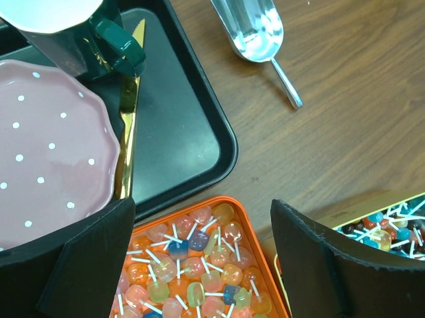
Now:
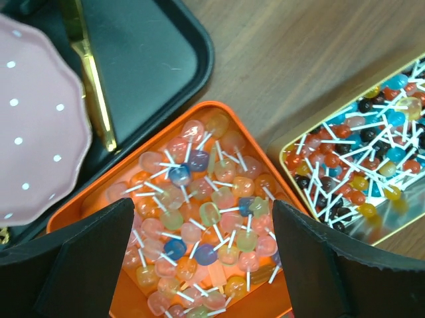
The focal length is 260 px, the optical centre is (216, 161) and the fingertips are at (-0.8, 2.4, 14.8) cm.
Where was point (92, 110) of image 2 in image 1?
[118, 171]
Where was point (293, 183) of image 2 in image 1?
[280, 282]
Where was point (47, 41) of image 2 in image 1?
[103, 106]
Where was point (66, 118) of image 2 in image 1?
[92, 172]
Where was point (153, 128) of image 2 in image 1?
[169, 202]
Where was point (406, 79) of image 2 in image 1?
[381, 216]
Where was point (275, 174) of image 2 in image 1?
[263, 269]
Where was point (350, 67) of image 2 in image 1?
[339, 193]
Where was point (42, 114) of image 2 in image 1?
[72, 163]
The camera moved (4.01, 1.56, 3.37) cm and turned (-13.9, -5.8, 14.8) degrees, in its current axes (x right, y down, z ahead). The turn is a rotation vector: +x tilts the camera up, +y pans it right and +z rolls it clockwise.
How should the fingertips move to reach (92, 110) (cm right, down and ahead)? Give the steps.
Match in image 1: (118, 171)
Lens distortion: small
With the camera's turn undone = (118, 171) rotated by (13.9, 5.8, -14.8) degrees = (144, 130)
Shift in x = 144 − 92 = 52 px
Pixels from centre = 144 − 216 = -72 px
Depth = (focal length × move right − pixels from centre × move ahead) / shift = (260 × 4.01 − (-72) × 3.37) / 52 = (1042.6 − (-242.64)) / 52 = 1285.24 / 52 = 24.7 cm
Right of the camera ≈ -11.9 cm
Down from the camera ≈ -4.8 cm
Offset = (right, down, depth) − fingertips = (-11.9, -4.8, 24.7) − (-0.8, 2.4, 14.8) = (-11.1, -7.2, 9.9) cm
Between the fingers? no
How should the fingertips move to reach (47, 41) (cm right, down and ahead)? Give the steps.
Match in image 1: (103, 106)
Lens distortion: small
With the camera's turn undone = (103, 106) rotated by (13.9, 5.8, -14.8) degrees = (108, 69)
Shift in x = 108 − 47 = 61 px
Pixels from centre = 108 − 216 = -108 px
Depth = (focal length × move right − pixels from centre × move ahead) / shift = (260 × 4.01 − (-108) × 3.37) / 61 = (1042.6 − (-363.96)) / 61 = 1406.56 / 61 = 23.1 cm
Right of the camera ≈ -15.3 cm
Down from the camera ≈ -10.8 cm
Offset = (right, down, depth) − fingertips = (-15.3, -10.8, 23.1) − (-0.8, 2.4, 14.8) = (-14.5, -13.2, 8.3) cm
Between the fingers? no
